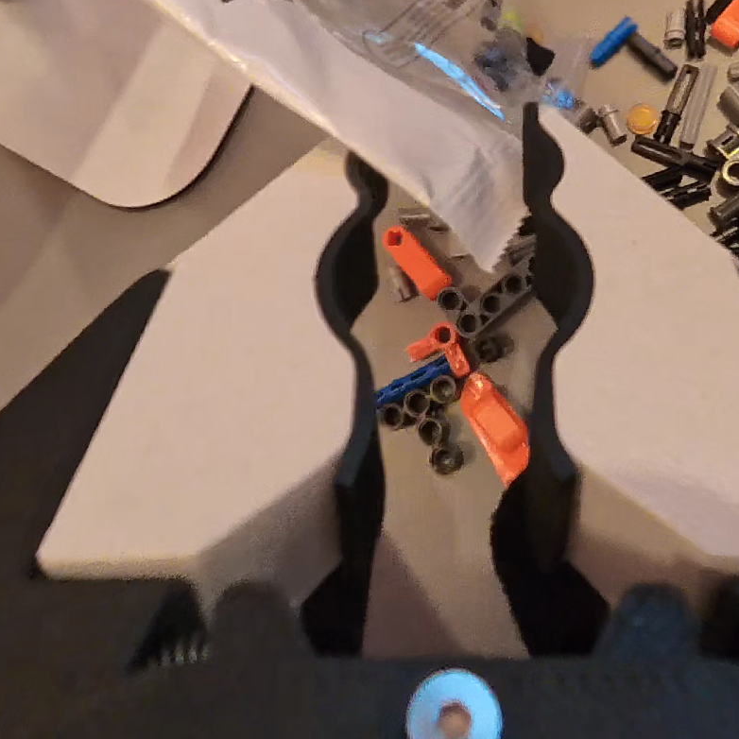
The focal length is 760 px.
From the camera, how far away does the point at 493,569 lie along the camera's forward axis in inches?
8.35

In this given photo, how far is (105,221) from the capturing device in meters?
0.25

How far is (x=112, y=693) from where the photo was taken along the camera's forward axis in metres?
0.06

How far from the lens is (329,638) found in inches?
8.87

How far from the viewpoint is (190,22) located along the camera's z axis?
0.333ft
